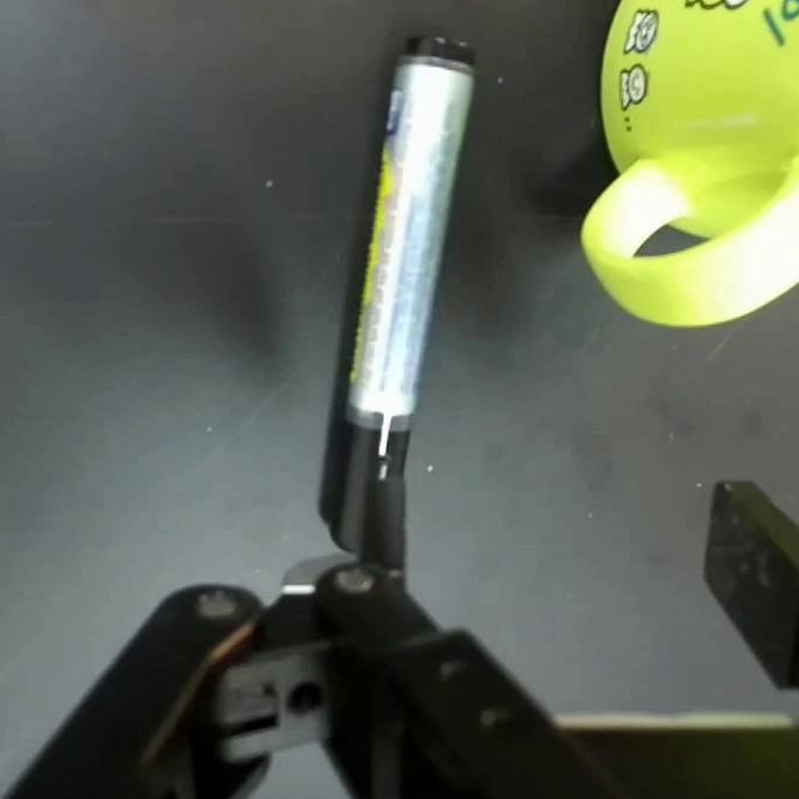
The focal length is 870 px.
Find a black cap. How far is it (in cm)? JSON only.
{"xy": [427, 45], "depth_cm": 20.8}
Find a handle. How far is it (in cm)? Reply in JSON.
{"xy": [700, 285], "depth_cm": 17.1}
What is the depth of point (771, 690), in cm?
31.9
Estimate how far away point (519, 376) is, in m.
0.248
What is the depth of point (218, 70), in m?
0.199
